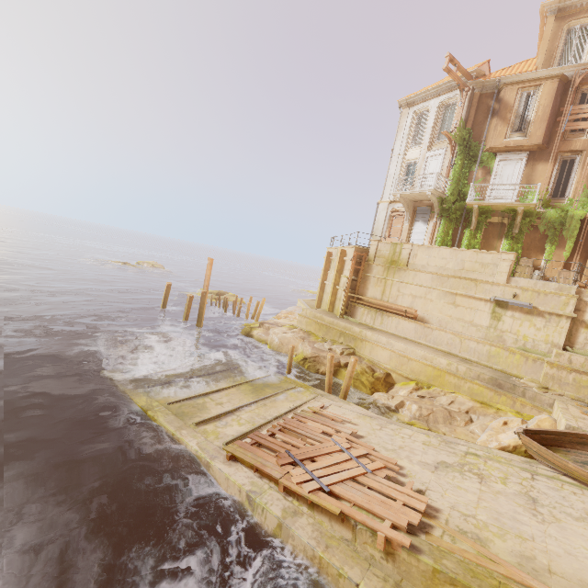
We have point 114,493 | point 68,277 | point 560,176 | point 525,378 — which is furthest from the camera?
point 68,277

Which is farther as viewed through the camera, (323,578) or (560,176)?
(560,176)

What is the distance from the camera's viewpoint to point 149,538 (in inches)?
264

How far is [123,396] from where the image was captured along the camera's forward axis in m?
11.4

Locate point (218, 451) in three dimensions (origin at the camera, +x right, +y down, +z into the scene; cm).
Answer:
(-225, 468, 873)

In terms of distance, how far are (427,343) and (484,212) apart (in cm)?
980

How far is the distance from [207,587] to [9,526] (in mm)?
4609

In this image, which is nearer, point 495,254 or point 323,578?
point 323,578

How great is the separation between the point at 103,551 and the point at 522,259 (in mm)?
22927

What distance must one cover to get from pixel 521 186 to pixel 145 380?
79.3ft

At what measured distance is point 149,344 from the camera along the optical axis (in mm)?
17562

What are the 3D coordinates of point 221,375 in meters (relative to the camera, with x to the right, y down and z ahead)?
(-3.57, 4.02, 14.54)

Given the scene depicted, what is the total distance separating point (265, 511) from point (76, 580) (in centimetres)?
378

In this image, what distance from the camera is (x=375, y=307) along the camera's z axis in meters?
19.4

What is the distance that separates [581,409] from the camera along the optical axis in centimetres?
1079

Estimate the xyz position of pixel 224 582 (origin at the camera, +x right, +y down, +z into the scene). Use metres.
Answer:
(-1.46, 6.07, 6.20)

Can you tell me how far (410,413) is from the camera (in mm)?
13070

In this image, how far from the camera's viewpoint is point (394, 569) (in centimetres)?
581

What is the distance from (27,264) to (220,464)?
44.6m

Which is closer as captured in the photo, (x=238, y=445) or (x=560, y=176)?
(x=238, y=445)

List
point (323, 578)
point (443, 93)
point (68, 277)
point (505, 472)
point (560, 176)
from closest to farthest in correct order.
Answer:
point (323, 578) → point (505, 472) → point (560, 176) → point (443, 93) → point (68, 277)

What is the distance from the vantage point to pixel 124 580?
5820 millimetres

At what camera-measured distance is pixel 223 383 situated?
44.7 feet
